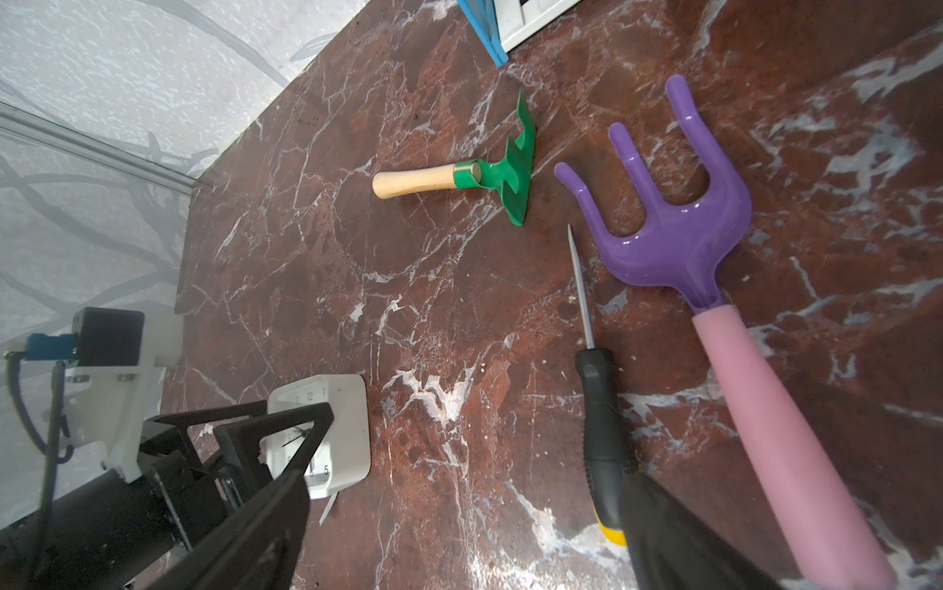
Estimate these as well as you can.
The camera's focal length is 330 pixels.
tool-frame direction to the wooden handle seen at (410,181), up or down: up
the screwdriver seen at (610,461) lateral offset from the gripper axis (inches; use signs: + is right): 2.9
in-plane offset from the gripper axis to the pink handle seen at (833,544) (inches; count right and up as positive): (5.2, -1.5)
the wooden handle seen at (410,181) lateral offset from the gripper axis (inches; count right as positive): -1.8
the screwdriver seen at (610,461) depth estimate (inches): 6.4
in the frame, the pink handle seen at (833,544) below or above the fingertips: below
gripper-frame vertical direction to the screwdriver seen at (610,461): down
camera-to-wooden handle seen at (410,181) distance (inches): 11.1
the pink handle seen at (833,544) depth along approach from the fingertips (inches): 0.3
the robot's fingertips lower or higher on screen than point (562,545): higher
